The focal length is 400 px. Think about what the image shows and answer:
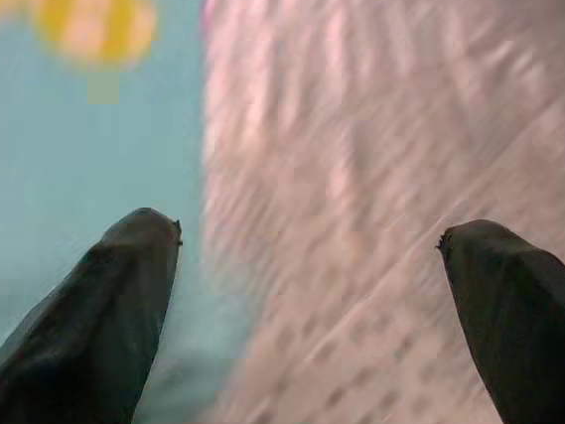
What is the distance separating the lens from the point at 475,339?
0.088 meters

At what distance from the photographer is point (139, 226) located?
8.6 cm

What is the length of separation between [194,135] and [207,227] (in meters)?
0.052

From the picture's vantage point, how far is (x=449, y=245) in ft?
0.331

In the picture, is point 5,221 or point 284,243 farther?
point 284,243

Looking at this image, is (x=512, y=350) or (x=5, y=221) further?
(x=5, y=221)

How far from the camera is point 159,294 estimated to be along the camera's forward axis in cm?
8.6

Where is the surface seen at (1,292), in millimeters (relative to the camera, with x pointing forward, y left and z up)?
(133, 93, -27)

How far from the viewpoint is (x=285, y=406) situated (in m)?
0.169

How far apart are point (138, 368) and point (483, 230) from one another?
7.8 centimetres

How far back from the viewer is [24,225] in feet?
0.484

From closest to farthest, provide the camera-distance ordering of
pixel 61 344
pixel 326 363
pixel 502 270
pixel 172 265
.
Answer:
1. pixel 61 344
2. pixel 502 270
3. pixel 172 265
4. pixel 326 363

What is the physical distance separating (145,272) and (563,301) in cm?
7.2

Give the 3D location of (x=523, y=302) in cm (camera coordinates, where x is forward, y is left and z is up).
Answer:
(7.1, -4.2, -1.6)

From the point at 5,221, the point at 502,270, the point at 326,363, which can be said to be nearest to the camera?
the point at 502,270

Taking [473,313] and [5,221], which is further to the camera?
[5,221]

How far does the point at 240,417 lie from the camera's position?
158 millimetres

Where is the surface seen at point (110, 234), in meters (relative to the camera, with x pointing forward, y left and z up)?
(0.082, 0.035, -0.005)

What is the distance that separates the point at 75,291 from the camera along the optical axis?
0.064 meters

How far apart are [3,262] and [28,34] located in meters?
0.123

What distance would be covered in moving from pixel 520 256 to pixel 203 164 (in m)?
0.164

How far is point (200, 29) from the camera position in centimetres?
26.1
